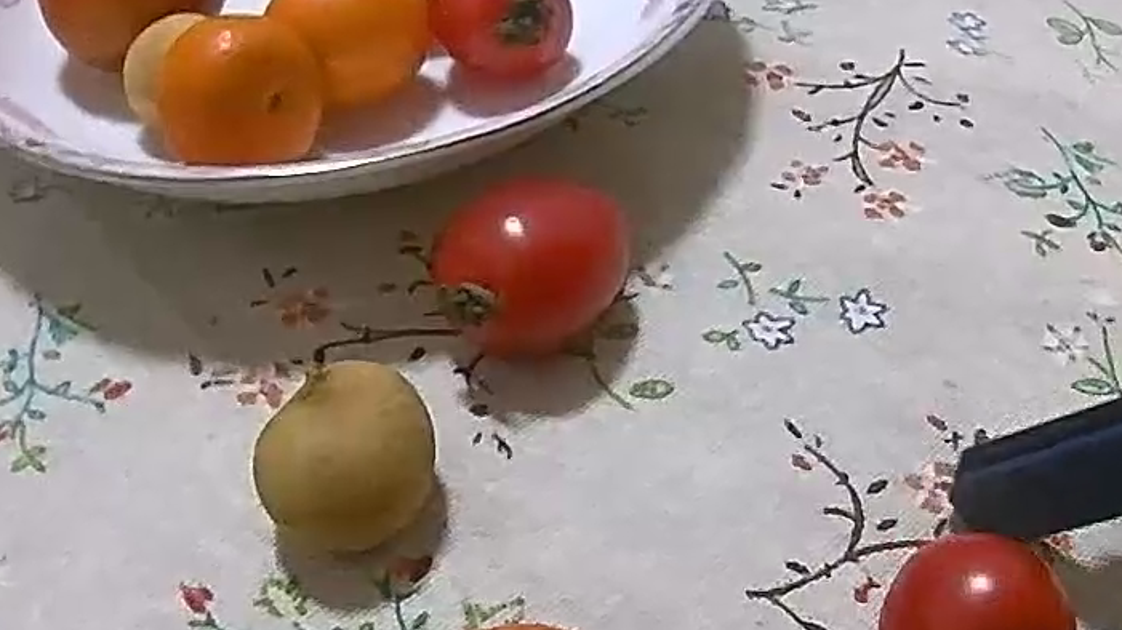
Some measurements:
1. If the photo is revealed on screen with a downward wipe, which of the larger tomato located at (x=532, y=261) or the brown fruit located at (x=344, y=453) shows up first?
the larger tomato
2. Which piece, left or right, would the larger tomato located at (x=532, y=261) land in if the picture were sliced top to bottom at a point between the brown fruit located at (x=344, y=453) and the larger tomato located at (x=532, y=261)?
right
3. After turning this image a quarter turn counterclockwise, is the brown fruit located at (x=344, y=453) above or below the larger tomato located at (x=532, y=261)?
below
